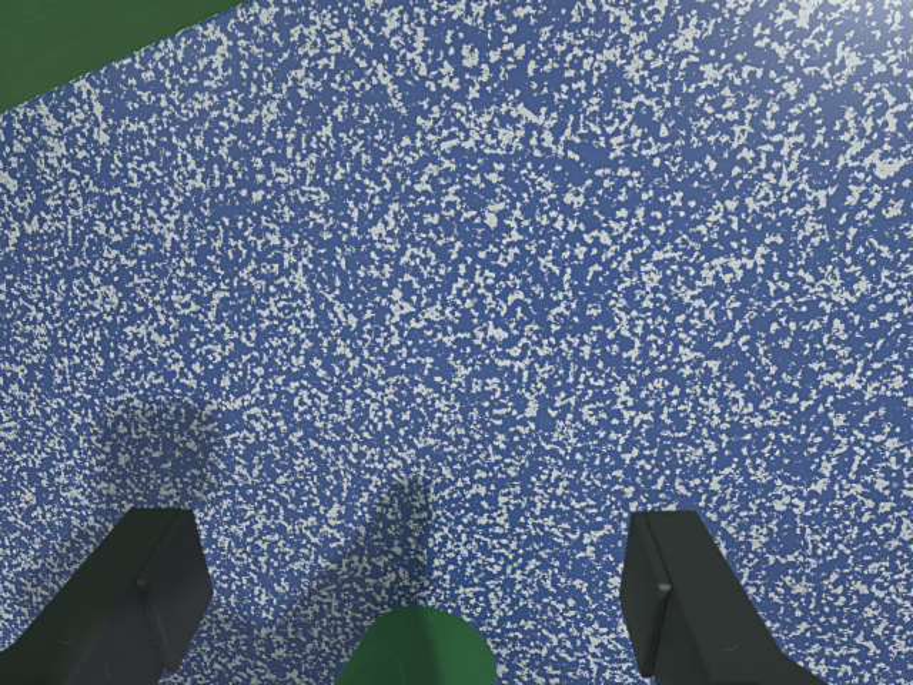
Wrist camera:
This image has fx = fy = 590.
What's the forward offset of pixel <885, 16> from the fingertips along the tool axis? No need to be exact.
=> 4 in along the approach axis.
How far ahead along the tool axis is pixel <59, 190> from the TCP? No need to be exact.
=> Roughly 6 in ahead of the tips.
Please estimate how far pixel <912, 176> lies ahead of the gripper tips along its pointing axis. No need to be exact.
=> Pixel <912, 176> is 4 in ahead.
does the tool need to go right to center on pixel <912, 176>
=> Yep
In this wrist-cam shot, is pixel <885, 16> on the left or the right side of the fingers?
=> I'm going with right.
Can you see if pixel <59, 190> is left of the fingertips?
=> Yep
